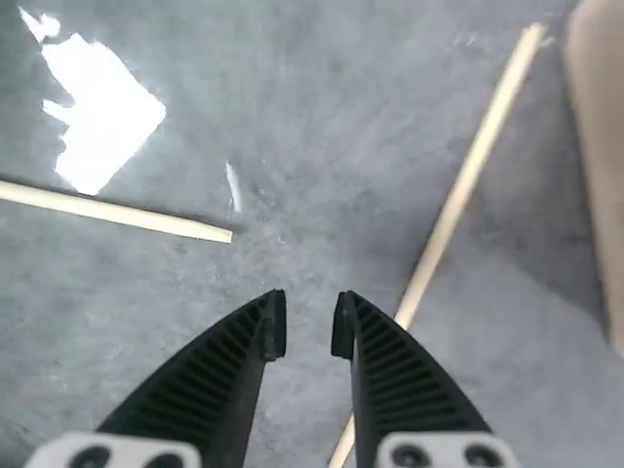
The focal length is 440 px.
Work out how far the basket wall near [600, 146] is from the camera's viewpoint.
141 mm.
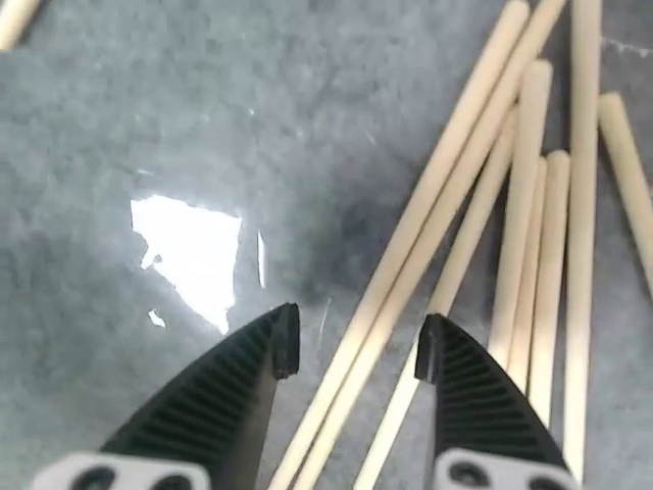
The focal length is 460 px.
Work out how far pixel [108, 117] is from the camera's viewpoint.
110 mm.
